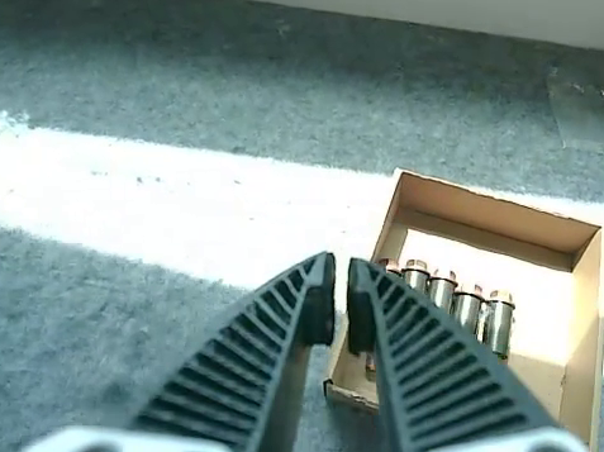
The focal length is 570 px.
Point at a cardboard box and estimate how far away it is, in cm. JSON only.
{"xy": [541, 256], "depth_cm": 42.6}
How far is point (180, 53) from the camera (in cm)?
50.8
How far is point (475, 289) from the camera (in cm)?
39.3
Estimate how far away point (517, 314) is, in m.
0.399
